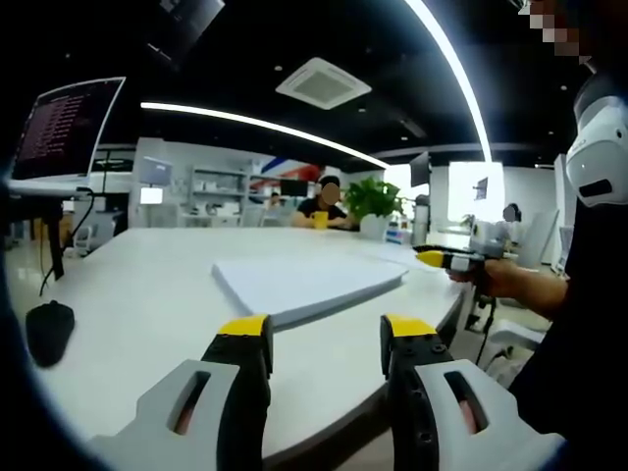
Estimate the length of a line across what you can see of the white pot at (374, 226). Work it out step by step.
True size ≈ 13.9 cm
Opposite edges: (360, 225), (387, 229)
Size in pixels = √((387 − 360)² + (229 − 225)²) = 27 px
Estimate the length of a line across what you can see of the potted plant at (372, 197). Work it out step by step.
True size ≈ 24.9 cm
Opposite edges: (363, 179), (387, 225)
Size in pixels = √((387 − 363)² + (225 − 179)²) = 52 px
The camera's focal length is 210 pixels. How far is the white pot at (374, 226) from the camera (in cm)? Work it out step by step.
Depth = focal length × true size / size in pixels = 210 × 13.9 / 27 = 108.1 cm
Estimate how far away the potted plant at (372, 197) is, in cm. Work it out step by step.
Depth = focal length × true size / size in pixels = 210 × 24.9 / 52 = 100.6 cm
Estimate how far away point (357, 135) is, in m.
4.596
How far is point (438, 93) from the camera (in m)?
2.400
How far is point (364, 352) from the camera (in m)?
0.162
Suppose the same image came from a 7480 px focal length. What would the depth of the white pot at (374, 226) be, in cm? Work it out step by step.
Depth = focal length × true size / size in pixels = 7480 × 13.9 / 27 = 3850.8 cm
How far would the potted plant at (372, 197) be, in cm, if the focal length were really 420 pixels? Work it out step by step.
Depth = focal length × true size / size in pixels = 420 × 24.9 / 52 = 201.1 cm
